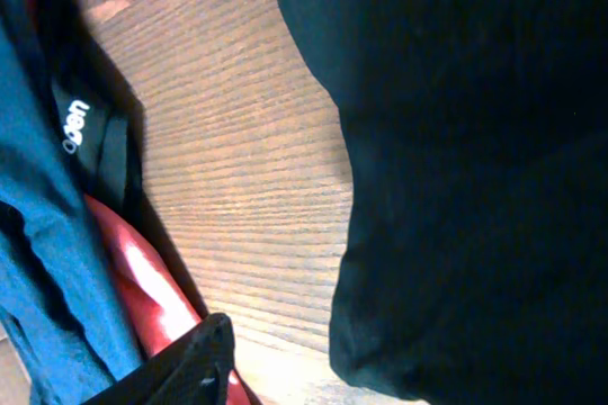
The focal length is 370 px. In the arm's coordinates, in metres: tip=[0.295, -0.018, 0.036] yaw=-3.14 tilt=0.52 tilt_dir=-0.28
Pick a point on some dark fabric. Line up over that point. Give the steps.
Dark fabric: at (516, 299)
Spot straight below the gripper: (394, 269)
Gap right in the picture ≈ 0.040 m
Gap up in the picture ≈ -0.001 m
Picture right, in the arm's axes = (cos(yaw), sin(yaw)) = (cos(-3.14), sin(-3.14)) = (-1.000, -0.002)
Picture up, in the arm's axes = (-sin(yaw), cos(yaw)) = (0.002, -1.000)
Move = gap right × picture right + gap up × picture up = 0.040 × (-1.000, -0.002) + (-0.001) × (0.002, -1.000) = (-0.040, 0.001) m
New position = tip + move = (0.295, -0.018) + (-0.040, 0.001) = (0.255, -0.017) m
Length of the move = √((-0.040)² + 0.001²) = 0.040 m
Already lined up (within 0.02 m)? 0.040 ≥ 0.02, so no
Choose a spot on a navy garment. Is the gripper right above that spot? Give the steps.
Navy garment: at (45, 287)
Spot straight below the gripper: (394, 269)
Gap right in the picture ≈ -0.180 m
Gap up in the picture ≈ -0.043 m
Picture right, in the arm's axes = (cos(yaw), sin(yaw)) = (cos(-3.14), sin(-3.14)) = (-1.000, -0.002)
Picture up, in the arm's axes = (-sin(yaw), cos(yaw)) = (0.002, -1.000)
Move = gap right × picture right + gap up × picture up = -0.180 × (-1.000, -0.002) + (-0.043) × (0.002, -1.000) = (0.180, 0.043) m
New position = tip + move = (0.295, -0.018) + (0.180, 0.043) = (0.475, 0.025) m
Length of the move = √(0.180² + 0.043²) = 0.185 m
Lined up (within 0.02 m)? 0.185 ≥ 0.02, so no
